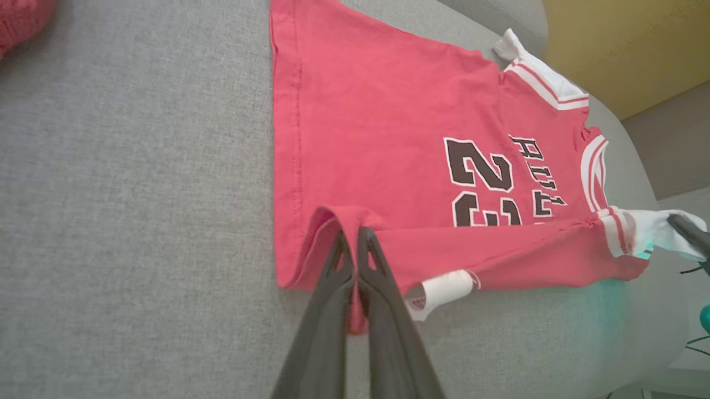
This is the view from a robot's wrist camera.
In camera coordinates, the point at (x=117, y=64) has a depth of 14.8 cm.
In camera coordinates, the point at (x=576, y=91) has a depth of 35.0 cm.
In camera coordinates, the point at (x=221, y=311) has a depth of 14.1 cm.
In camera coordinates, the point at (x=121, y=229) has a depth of 13.0 cm.
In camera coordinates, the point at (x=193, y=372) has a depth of 13.2 cm.
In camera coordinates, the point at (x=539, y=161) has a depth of 28.7 cm.
